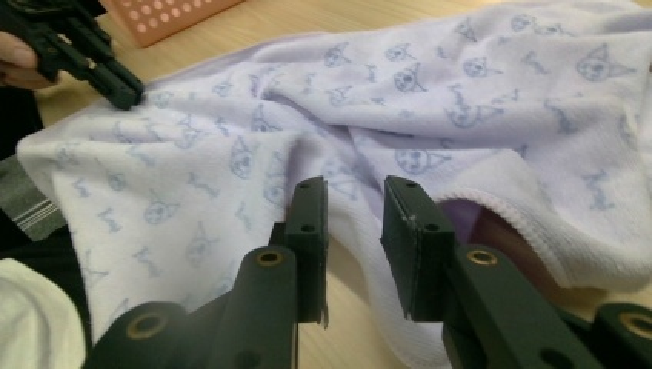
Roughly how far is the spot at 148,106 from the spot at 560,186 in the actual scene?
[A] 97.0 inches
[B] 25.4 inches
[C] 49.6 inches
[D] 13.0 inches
D

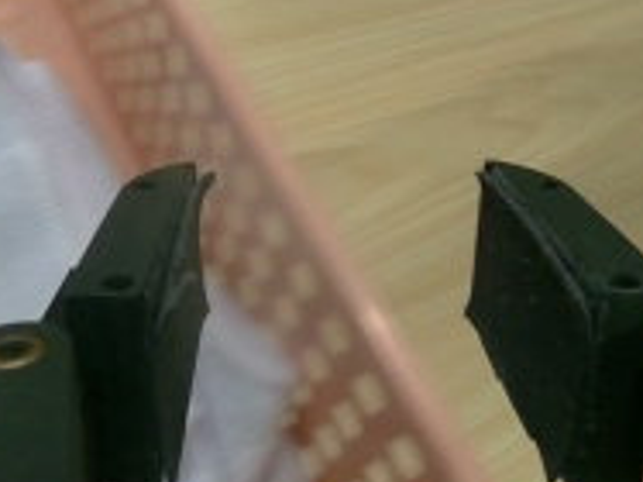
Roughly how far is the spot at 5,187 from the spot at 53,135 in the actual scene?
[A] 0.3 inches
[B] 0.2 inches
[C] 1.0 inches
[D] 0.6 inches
C

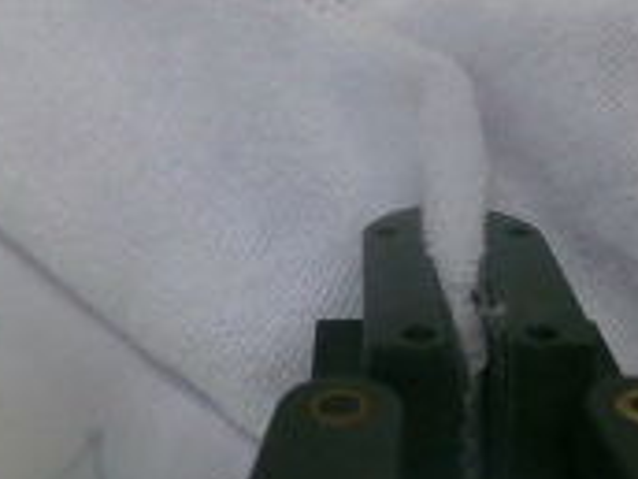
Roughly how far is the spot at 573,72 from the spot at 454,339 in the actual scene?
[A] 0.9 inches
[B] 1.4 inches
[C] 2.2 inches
C

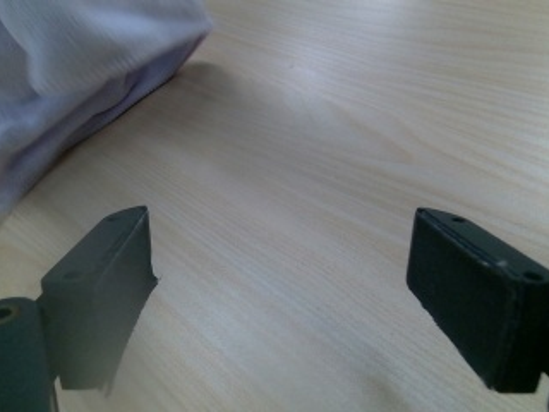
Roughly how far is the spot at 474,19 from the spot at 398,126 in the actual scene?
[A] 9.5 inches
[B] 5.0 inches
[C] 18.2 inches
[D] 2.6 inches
B

